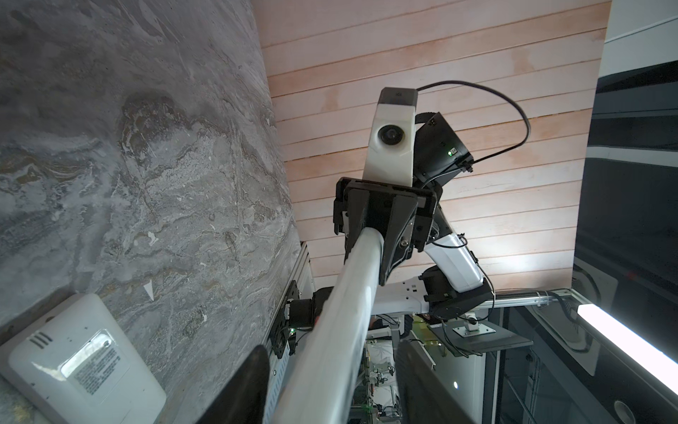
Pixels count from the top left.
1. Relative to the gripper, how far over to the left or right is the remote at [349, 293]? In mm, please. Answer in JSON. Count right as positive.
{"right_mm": 9}
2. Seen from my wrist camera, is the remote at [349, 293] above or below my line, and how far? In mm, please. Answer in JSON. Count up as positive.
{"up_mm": 9}
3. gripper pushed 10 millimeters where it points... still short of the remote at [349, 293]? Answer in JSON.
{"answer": true}
